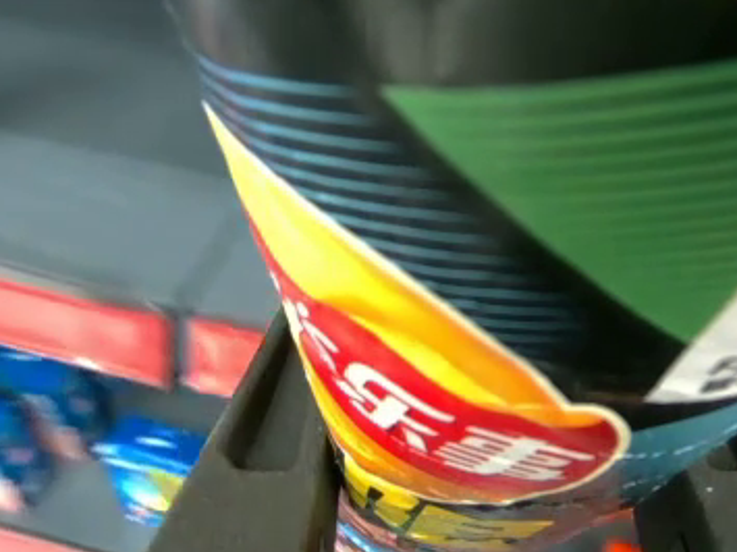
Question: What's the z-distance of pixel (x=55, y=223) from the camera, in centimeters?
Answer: roughly 44.9 centimeters

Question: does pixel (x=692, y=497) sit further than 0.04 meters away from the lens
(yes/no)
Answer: yes

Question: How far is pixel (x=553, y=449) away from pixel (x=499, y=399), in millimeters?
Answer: roughly 10 millimeters

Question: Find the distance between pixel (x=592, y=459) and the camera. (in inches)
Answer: roughly 2.6 inches

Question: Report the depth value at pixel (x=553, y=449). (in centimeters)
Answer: roughly 6.4 centimeters

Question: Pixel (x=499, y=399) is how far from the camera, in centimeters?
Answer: roughly 5.9 centimeters

